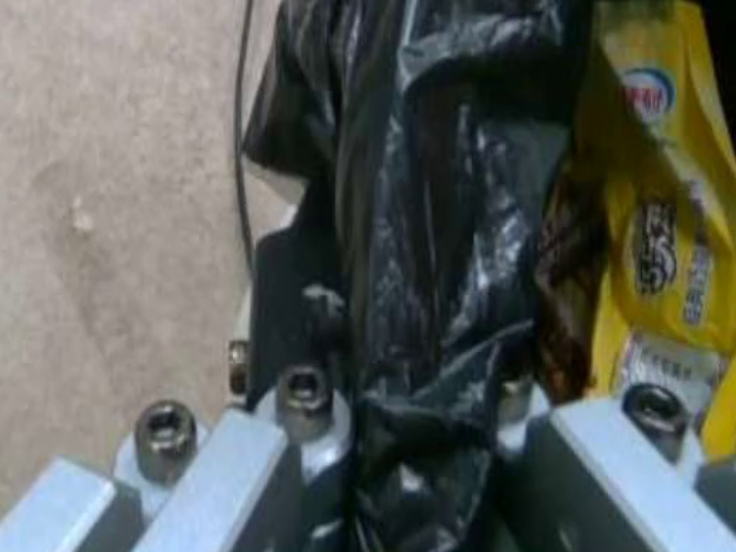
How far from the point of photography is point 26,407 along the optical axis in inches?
18.13

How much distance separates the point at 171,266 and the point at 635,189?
0.37m

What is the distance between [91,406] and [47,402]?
0.03 metres

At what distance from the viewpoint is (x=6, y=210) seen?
534mm

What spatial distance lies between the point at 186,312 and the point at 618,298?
13.37 inches

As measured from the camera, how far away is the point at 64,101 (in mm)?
595

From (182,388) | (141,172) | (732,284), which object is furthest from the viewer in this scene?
(141,172)

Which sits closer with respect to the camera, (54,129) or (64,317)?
(64,317)

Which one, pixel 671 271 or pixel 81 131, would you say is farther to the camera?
pixel 81 131

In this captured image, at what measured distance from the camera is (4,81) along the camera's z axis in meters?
0.60

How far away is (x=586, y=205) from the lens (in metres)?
0.24

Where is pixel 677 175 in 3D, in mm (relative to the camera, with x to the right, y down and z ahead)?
(92, -23, 226)

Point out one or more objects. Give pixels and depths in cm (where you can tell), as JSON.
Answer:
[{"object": "yellow snack wrapper", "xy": [672, 237], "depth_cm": 23.1}, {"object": "folded black liner", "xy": [436, 151]}]

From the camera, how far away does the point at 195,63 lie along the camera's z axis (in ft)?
2.05

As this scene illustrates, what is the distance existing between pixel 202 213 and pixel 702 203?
1.298 ft

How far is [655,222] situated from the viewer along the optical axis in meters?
0.23

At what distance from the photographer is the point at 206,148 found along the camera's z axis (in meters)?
0.58

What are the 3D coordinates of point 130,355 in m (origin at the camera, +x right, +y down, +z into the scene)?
(-0.169, 0.043, 0.485)
